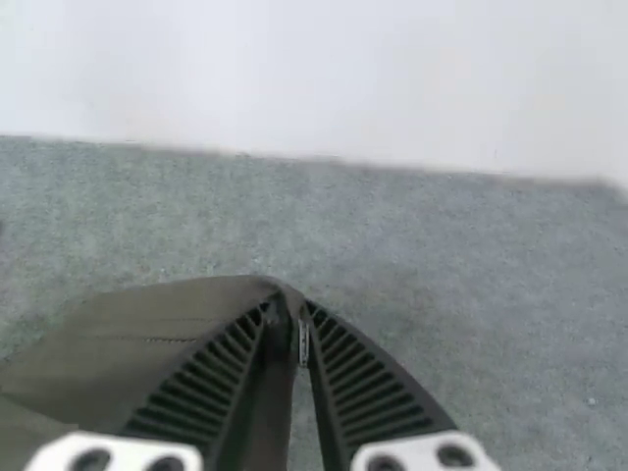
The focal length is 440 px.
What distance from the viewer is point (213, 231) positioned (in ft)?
1.579

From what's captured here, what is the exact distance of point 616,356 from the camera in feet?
1.402

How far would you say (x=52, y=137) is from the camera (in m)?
0.506

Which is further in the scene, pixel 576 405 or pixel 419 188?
pixel 419 188

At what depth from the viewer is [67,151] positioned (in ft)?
1.700

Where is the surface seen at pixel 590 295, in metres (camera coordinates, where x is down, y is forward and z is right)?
(0.068, 0.465, 0.292)

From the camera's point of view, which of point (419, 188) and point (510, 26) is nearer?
point (510, 26)

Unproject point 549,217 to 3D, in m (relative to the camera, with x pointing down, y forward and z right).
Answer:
(-0.016, 0.525, 0.281)

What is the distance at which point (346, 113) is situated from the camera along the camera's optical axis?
0.470 m

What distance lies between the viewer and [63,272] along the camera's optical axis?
1.442 feet

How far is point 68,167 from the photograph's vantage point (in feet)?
1.667

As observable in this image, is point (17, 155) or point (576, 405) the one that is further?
point (17, 155)

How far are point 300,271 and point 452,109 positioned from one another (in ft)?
0.756

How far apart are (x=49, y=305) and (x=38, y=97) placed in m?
0.213

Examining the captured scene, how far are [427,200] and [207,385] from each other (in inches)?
18.32

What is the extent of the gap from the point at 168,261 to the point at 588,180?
49.6 cm

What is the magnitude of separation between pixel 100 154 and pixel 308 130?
244 mm

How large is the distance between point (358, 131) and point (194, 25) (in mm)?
197

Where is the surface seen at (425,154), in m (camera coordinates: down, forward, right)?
(-0.088, 0.516, 0.134)

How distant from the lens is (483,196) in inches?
21.11

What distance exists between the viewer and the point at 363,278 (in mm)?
460
